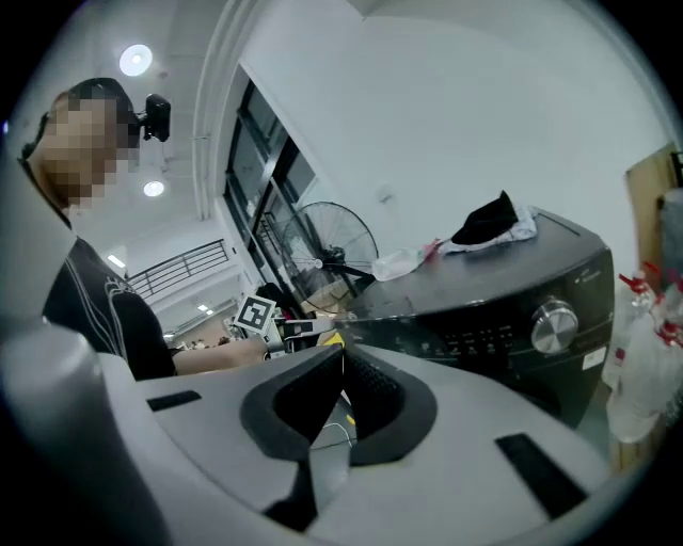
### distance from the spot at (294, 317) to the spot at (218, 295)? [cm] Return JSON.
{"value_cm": 287}

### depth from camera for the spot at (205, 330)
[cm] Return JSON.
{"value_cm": 375}

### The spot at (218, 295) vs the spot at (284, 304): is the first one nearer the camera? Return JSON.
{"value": false}

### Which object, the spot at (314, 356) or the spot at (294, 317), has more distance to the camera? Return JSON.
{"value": "spot at (294, 317)"}

